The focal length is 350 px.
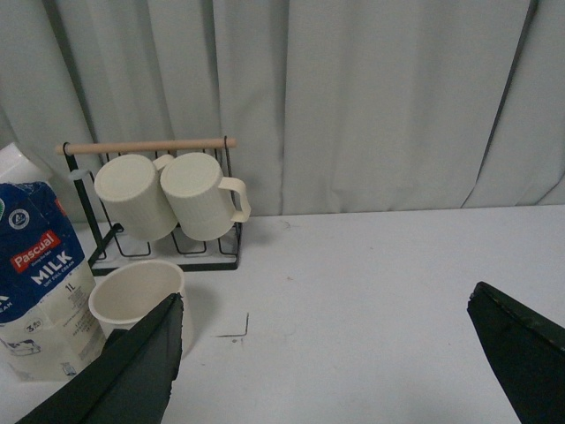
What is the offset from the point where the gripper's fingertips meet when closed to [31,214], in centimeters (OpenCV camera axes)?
(-20.9, -2.4, 17.8)

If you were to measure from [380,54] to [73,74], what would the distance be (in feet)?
1.392

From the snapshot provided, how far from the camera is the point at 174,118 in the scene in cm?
50.5

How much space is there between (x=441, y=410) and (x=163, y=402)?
331mm

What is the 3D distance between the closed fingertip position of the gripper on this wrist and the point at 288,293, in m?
0.378

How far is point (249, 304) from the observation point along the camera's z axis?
0.454 metres

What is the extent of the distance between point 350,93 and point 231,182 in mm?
218

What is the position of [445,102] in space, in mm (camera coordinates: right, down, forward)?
(239, -168, 515)

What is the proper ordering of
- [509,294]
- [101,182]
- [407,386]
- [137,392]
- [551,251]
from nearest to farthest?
[137,392] → [407,386] → [101,182] → [509,294] → [551,251]

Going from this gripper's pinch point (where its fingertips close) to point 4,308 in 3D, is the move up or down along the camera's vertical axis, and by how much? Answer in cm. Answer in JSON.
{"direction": "down", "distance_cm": 5.3}

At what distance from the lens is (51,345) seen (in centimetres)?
33.2

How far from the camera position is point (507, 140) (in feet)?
1.820

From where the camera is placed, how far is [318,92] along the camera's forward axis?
0.492 metres

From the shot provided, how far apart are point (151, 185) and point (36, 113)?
233 millimetres

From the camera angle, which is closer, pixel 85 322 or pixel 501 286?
pixel 85 322

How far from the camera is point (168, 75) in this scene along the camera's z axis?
1.543ft

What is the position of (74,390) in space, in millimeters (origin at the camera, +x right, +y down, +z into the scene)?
(-41, 34, 68)

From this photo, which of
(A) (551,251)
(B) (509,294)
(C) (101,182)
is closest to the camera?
(C) (101,182)

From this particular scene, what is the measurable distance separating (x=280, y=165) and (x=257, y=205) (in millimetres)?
88

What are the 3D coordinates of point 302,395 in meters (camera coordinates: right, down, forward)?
(0.019, 0.177, 0.347)

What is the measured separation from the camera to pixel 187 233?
48.3 cm

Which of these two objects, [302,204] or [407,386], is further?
[302,204]

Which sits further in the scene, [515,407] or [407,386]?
[407,386]

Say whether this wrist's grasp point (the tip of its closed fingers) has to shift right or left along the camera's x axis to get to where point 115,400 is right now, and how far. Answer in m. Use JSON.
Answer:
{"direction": "left", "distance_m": 0.042}

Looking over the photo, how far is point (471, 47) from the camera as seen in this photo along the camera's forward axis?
0.473 meters

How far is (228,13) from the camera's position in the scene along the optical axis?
16.97 inches

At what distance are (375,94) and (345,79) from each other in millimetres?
51
